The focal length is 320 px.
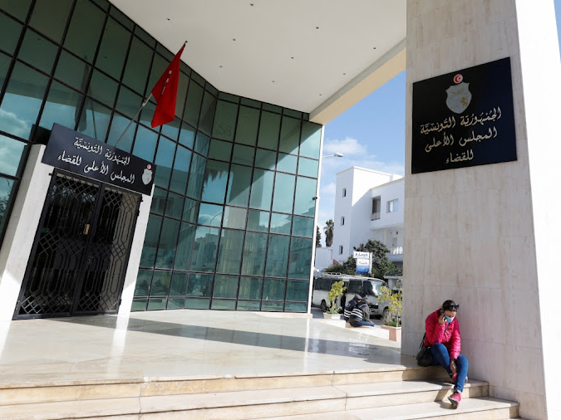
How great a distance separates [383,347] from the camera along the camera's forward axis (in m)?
6.46

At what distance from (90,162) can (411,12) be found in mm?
8127

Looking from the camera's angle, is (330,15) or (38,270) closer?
(38,270)

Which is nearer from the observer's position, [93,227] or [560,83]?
[560,83]

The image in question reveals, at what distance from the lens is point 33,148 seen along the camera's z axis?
698 cm

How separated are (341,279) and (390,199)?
17436mm

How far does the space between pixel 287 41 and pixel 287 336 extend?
853 cm

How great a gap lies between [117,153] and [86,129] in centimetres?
88

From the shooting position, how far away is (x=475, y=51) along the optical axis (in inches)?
236

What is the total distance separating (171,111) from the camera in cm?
848

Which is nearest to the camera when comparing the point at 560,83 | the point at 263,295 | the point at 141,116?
the point at 560,83

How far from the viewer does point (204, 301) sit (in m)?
11.7

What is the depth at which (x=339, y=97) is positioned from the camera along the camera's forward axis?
12281 millimetres

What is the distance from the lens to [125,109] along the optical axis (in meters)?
9.18

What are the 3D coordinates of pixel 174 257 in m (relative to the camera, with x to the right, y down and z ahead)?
(-3.60, 1.61, 10.93)

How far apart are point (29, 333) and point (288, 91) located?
10925 millimetres

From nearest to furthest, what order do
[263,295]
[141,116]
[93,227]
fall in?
[93,227]
[141,116]
[263,295]

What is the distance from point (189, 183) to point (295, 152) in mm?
4760

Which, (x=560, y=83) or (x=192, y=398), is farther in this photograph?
(x=560, y=83)

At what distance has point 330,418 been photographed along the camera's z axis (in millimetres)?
3448

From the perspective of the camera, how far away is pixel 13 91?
6.73 m

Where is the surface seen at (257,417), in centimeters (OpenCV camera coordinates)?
(-24, 214, 332)

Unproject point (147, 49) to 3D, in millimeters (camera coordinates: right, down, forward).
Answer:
(-4114, -4972, 10006)
